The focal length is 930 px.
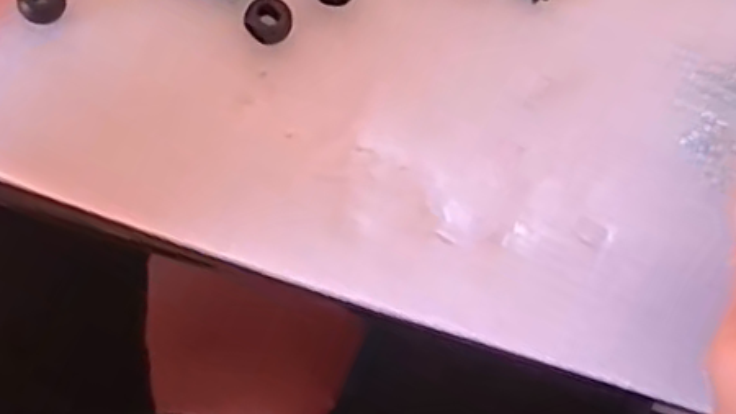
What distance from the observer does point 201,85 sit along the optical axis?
0.337 meters

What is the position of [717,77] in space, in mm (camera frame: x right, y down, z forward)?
(127, -48, 353)

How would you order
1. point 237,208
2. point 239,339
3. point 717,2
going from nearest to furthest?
1. point 237,208
2. point 717,2
3. point 239,339

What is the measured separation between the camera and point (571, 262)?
0.335 metres

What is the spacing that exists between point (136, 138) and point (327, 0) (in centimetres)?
8.8

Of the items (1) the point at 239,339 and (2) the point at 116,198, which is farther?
(1) the point at 239,339

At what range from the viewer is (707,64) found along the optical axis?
354 mm

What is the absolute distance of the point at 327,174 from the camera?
0.336m

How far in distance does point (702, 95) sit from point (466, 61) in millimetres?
85

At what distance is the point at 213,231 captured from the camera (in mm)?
327

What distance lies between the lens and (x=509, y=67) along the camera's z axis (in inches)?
13.81

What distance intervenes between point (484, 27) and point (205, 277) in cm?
57.2

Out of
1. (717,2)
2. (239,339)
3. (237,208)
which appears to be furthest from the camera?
(239,339)

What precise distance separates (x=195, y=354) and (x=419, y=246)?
58.1cm

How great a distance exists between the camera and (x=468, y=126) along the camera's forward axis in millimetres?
345

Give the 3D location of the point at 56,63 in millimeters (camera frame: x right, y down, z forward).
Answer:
(-116, -53, 334)

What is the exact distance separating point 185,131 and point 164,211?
1.19 inches

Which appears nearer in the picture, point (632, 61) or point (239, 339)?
point (632, 61)

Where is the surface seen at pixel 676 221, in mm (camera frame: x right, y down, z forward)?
(106, 5, 338)

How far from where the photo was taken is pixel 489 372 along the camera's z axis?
0.557 meters

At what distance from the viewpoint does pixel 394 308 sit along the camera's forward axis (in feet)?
1.076

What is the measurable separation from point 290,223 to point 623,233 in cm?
11.7

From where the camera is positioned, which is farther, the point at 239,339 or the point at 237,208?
the point at 239,339
